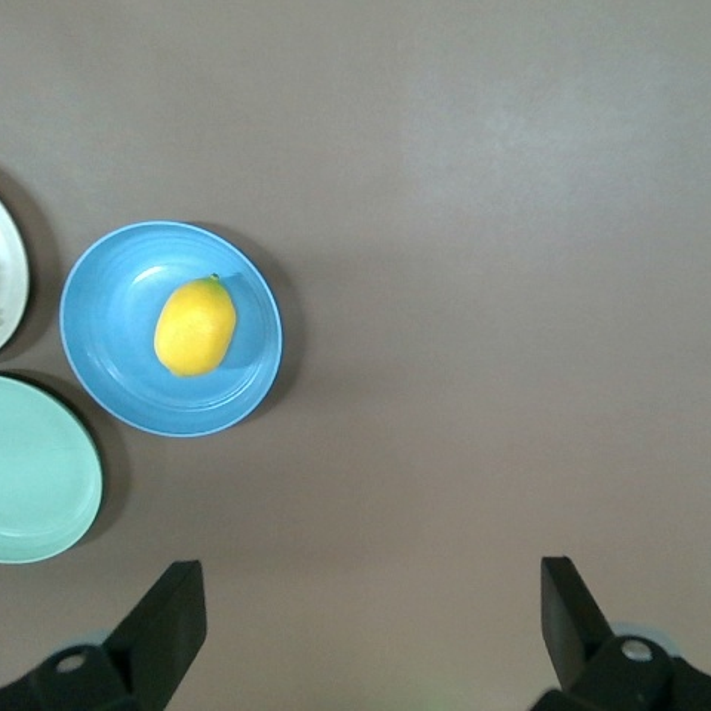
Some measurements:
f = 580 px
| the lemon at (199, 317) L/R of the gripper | Left |
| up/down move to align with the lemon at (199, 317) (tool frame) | Up 5.7 cm |
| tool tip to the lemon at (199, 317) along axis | 30.7 cm |
